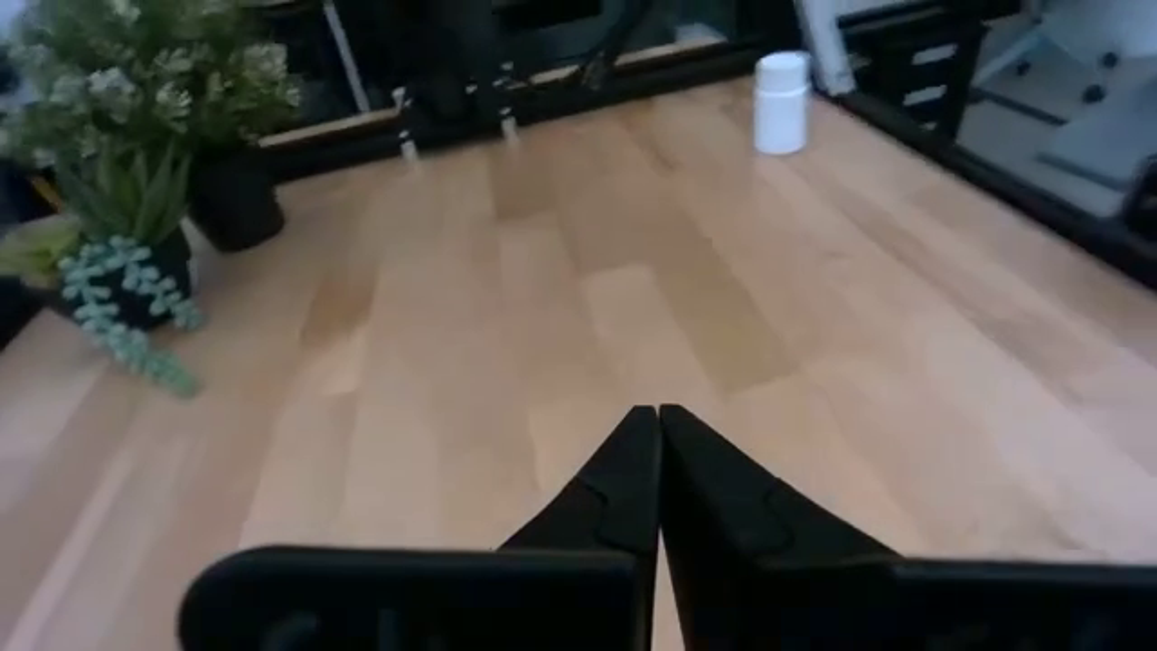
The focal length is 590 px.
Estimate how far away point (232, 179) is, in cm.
46.8
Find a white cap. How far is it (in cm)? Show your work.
Pixel: (781, 71)
Endpoints: (756, 71), (808, 71)
Apparent span = 808 − 756 = 52 px
Physical span ≈ 3.9 cm
Depth = focal length × physical span ÷ apparent span = 590 × 3.9 ÷ 52 = 44.2 cm
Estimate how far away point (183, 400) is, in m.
0.36
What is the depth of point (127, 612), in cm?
25.0
